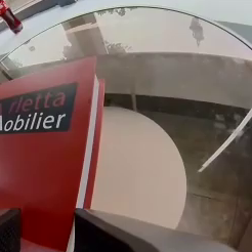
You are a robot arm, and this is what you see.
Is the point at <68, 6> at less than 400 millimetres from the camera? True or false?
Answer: False
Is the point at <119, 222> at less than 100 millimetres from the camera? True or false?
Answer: True
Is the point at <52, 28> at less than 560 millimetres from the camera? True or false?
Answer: True
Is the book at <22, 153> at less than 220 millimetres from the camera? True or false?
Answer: True
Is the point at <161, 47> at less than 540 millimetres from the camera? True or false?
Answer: True
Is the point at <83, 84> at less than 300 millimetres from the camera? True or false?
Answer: True
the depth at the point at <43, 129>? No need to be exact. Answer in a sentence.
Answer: The camera sees the point at <43, 129> at a depth of 117 millimetres.
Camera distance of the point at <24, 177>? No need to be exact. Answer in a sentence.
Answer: Along the camera's viewing axis, the point at <24, 177> is 101 millimetres out.
